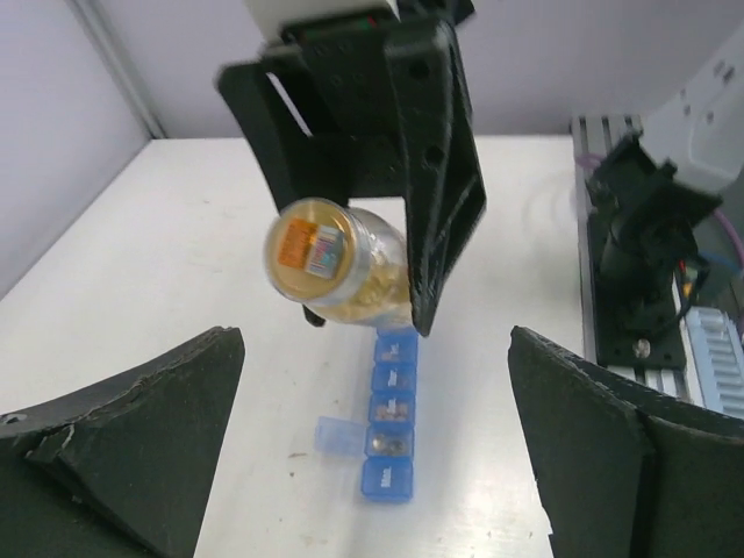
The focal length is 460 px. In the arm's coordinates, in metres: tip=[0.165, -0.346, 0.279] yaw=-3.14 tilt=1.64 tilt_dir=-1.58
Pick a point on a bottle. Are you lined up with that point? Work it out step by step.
Bottle: at (334, 258)
Going straight down, the gripper lands at: (426, 547)
Offset right in the image ≈ -0.013 m
Offset up in the image ≈ 0.029 m
Image right, in the arm's axes = (cos(yaw), sin(yaw)) = (cos(-3.14), sin(-3.14)) = (-1.000, -0.002)
Image up, in the arm's axes = (-sin(yaw), cos(yaw)) = (0.002, -1.000)
Move = offset right * image right + offset up * image up = -0.013 * (-1.000, -0.002) + 0.029 * (0.002, -1.000) = (0.013, -0.029) m
Target = tip + move = (0.165, -0.346) + (0.013, -0.029) = (0.178, -0.375) m
Distance to move = sqrt(0.013^2 + (-0.029)^2) = 0.032 m
Lined up (within 0.02 m)? 0.032 >= 0.02, so no
